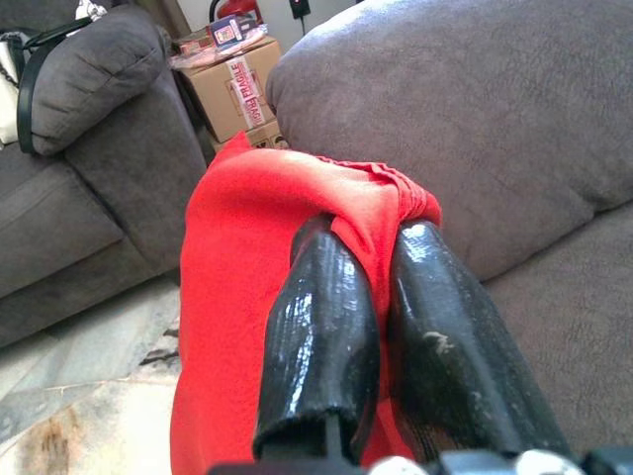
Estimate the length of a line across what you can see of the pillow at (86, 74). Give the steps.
Physical size ≈ 14.2 cm
Edge pixels: (63, 42), (112, 110)
Apparent size = sqrt((112 - 63)^2 + (110 - 42)^2) = 84 px
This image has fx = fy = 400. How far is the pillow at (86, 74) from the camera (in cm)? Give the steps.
Distance = focal length * physical size / apparent size = 400 * 14.2 / 84 = 67.6 cm
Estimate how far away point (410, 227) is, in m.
0.070
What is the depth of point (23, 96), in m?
0.645
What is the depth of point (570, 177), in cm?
24.6
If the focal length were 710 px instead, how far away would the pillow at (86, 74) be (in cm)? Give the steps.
Distance = focal length * physical size / apparent size = 710 * 14.2 / 84 = 120.0 cm
